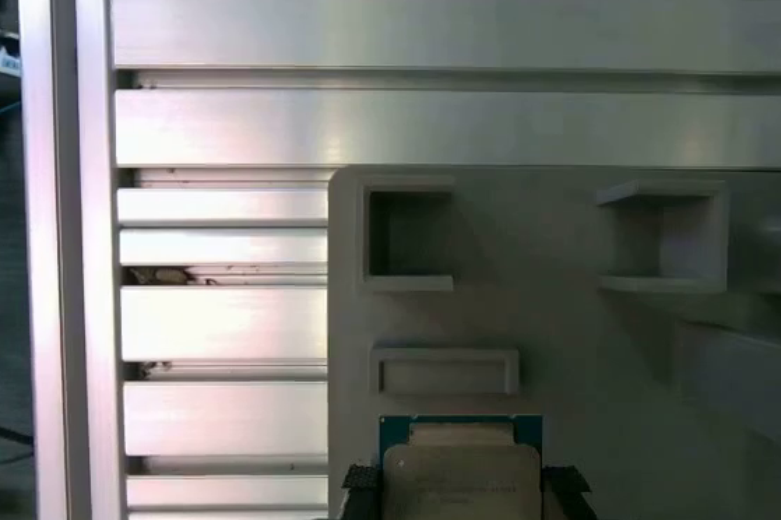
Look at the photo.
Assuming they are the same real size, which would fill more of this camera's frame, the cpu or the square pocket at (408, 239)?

The cpu

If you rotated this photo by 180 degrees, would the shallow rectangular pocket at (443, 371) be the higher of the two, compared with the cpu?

No

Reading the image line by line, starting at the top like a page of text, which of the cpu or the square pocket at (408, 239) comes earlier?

The square pocket

